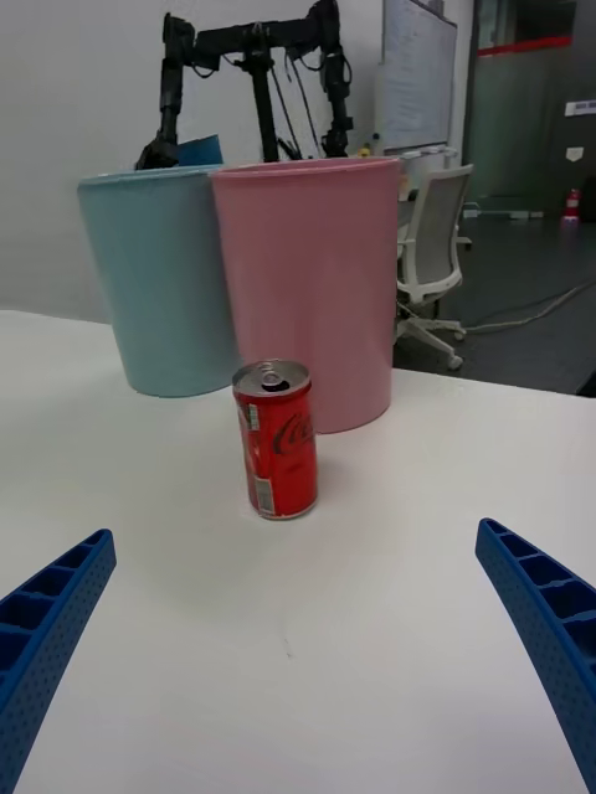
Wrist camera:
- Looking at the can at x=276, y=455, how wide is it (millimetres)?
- 48 millimetres
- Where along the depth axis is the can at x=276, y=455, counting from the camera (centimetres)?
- 31.9 centimetres
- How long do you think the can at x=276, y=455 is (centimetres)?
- 11.3 centimetres
